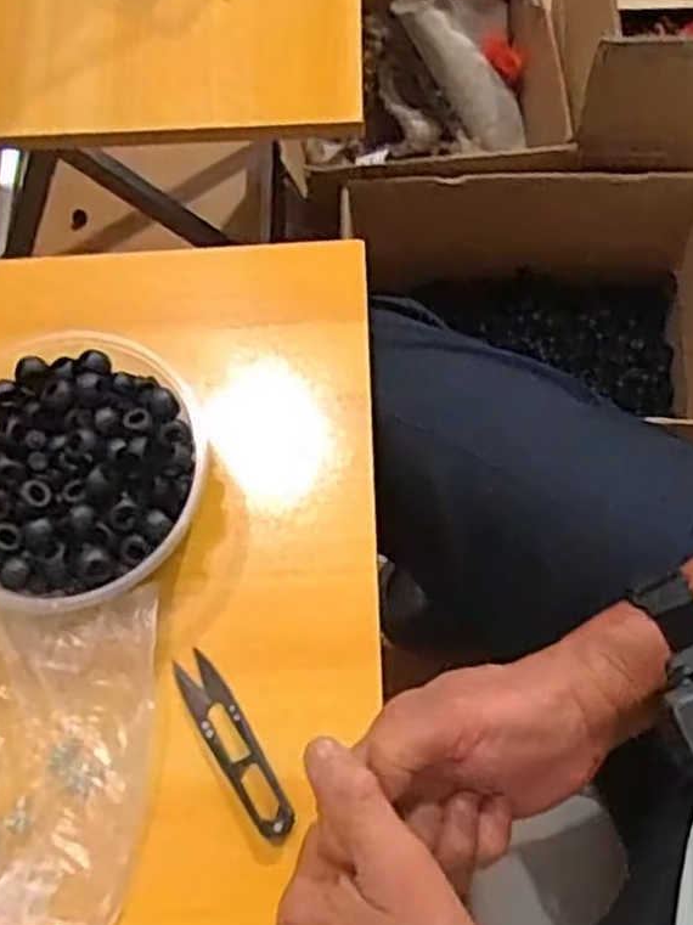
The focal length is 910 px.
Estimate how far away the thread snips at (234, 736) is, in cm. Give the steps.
Edge pixels: (178, 663), (281, 845)
True size: about 10.6 cm
Size in the image = sqrt((281 - 178)^2 + (845 - 663)^2) = 209 px
Distance = focal length * true size / size in the image = 910 * 10.6 / 209 = 46.2 cm
